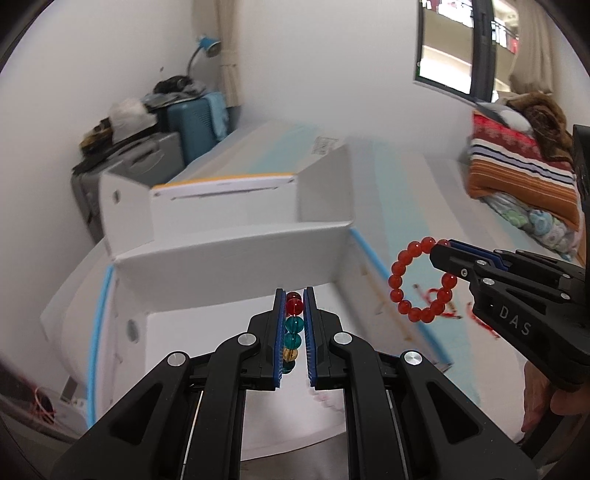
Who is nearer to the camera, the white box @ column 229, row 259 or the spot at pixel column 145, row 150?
The white box @ column 229, row 259.
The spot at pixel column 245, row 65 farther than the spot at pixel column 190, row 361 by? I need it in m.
Around 0.919 m.
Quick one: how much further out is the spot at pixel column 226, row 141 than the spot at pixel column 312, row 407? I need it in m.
Around 0.750 m.
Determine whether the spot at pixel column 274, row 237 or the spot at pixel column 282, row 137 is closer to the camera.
The spot at pixel column 274, row 237.
